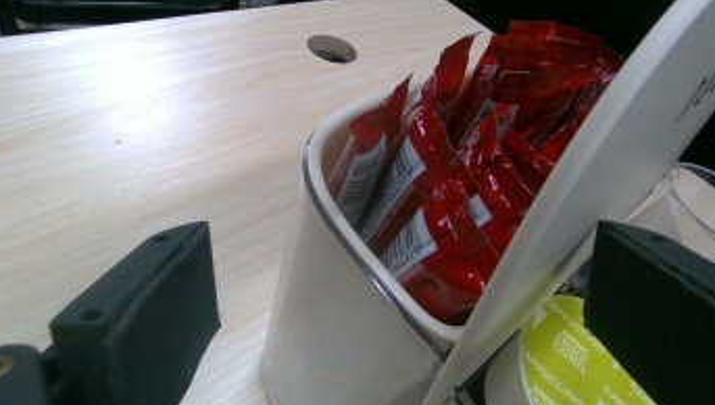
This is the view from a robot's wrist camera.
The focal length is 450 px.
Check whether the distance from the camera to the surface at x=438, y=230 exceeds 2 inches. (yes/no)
yes

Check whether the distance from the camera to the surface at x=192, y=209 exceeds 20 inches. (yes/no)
no

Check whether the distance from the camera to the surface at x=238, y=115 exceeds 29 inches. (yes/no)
no

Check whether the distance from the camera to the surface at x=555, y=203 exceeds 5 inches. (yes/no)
no

